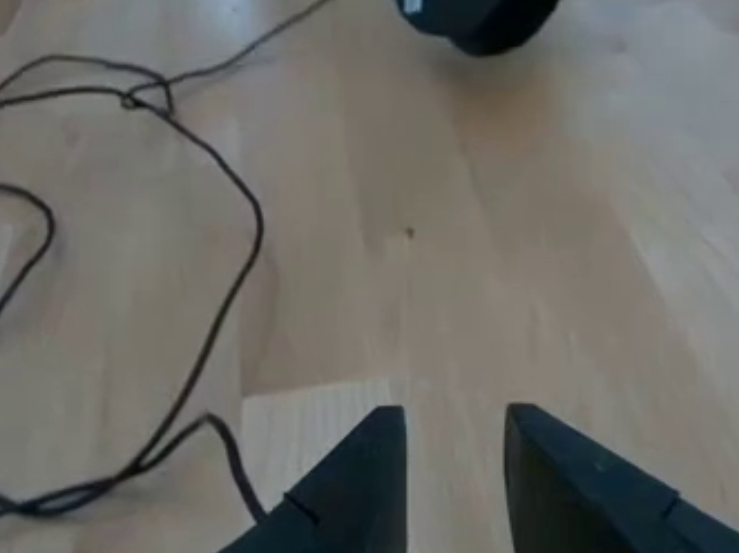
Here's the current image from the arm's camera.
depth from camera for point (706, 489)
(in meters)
About 0.175 metres.
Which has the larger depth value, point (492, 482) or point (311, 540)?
Point (492, 482).
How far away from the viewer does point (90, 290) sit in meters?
About 0.248 metres.
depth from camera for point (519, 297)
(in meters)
About 0.226 metres.
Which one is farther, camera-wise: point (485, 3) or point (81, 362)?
Point (485, 3).
